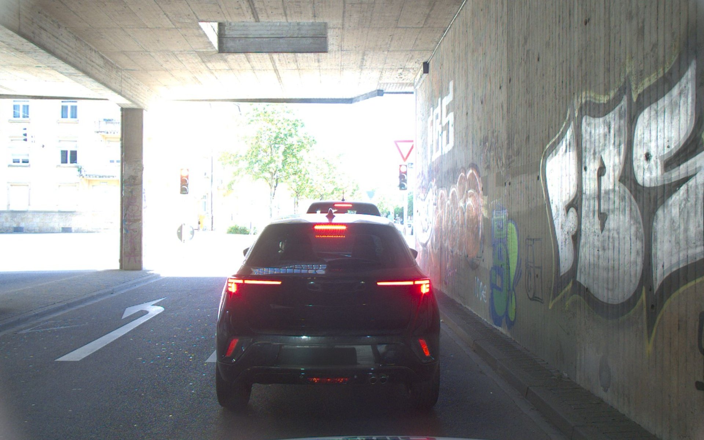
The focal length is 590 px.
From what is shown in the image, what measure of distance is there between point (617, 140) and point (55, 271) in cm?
1551

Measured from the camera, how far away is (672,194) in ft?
12.9

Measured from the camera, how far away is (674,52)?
3909 millimetres

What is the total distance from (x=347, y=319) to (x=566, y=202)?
2538mm

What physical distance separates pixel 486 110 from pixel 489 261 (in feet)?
6.85

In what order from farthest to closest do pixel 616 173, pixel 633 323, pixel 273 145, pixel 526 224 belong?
1. pixel 273 145
2. pixel 526 224
3. pixel 616 173
4. pixel 633 323

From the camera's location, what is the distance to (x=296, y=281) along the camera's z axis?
13.9 feet

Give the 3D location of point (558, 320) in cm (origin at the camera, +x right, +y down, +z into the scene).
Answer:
(198, 98, 583)

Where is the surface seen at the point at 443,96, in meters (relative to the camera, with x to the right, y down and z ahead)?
(1.72, -2.31, 11.97)

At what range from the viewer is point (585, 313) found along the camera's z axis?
17.6 ft

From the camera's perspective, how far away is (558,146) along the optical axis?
5.85 meters

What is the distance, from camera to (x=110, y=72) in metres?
13.0

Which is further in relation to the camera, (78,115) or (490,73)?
(78,115)

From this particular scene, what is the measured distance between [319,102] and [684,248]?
14.6 meters

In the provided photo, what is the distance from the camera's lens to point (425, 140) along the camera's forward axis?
14403 millimetres

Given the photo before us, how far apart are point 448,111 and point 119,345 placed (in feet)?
23.6

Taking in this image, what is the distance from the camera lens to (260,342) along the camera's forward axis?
14.3ft

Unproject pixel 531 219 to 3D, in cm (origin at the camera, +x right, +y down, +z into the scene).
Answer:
(196, 3, 666)

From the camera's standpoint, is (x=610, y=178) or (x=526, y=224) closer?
(x=610, y=178)

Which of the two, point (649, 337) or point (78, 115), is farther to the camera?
point (78, 115)

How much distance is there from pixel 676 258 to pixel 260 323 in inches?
113

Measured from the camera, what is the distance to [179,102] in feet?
57.2

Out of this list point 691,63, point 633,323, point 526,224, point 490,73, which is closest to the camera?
point 691,63
